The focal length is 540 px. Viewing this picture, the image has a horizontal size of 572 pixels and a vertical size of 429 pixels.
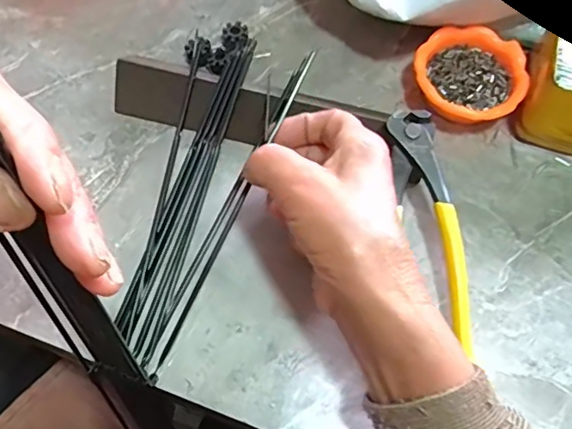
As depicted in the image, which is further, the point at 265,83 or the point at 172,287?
the point at 265,83

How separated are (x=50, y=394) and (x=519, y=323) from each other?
35.7 cm

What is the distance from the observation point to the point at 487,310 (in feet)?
1.107

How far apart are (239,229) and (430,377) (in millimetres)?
163

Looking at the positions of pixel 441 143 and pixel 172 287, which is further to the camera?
pixel 441 143

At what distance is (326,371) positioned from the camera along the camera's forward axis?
316 millimetres

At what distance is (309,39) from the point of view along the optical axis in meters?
0.418

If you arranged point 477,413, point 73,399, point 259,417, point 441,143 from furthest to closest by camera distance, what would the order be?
point 73,399 > point 441,143 > point 259,417 > point 477,413

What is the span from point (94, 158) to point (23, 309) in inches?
4.24

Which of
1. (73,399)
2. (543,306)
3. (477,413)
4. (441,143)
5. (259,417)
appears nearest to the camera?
(477,413)

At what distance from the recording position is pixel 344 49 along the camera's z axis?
41.6 cm

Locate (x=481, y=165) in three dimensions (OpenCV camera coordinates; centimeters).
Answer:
(13.6, -3.4, 37.9)

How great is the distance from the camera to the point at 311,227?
255 millimetres

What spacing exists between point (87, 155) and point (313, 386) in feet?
0.694

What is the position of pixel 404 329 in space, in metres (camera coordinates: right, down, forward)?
(0.052, 0.050, 0.239)

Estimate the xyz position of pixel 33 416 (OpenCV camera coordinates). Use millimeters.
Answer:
(-200, 160, 431)

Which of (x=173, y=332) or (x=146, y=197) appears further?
(x=146, y=197)

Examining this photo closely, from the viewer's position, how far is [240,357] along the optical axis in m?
0.318

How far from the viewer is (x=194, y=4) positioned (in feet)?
1.395

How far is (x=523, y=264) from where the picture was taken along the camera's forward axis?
351 mm

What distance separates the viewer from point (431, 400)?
235mm

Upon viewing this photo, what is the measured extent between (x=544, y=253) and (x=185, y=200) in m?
0.234

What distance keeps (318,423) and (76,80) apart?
0.941 ft
